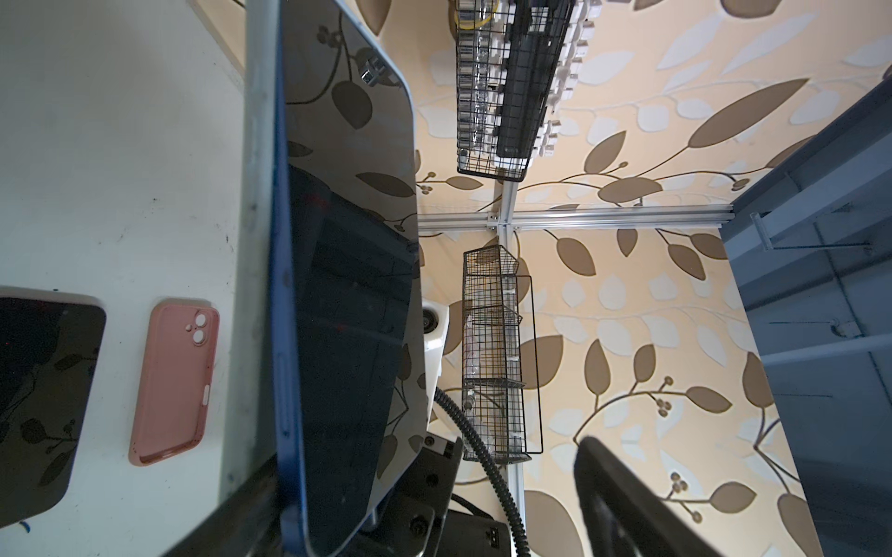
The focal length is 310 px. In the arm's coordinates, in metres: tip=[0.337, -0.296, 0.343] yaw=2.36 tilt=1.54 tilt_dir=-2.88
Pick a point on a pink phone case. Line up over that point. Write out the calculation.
Pink phone case: at (181, 345)
Going straight down, the gripper lands: left of the picture
Gap right in the picture ≈ 0.208 m
Gap up in the picture ≈ 0.122 m
Picture right, in the arm's axes = (cos(yaw), sin(yaw)) = (cos(2.36), sin(2.36)) = (-0.710, 0.704)
Picture up, in the arm's axes = (-sin(yaw), cos(yaw)) = (-0.704, -0.710)
Move = gap right × picture right + gap up × picture up = 0.208 × (-0.710, 0.704) + 0.122 × (-0.704, -0.710) = (-0.234, 0.060) m
New position = tip + move = (0.337, -0.296) + (-0.234, 0.060) = (0.103, -0.236) m
Length of the move = √((-0.234)² + 0.060²) = 0.242 m
Lined up to begin with (within 0.02 m)? 0.242 ≥ 0.02, so no
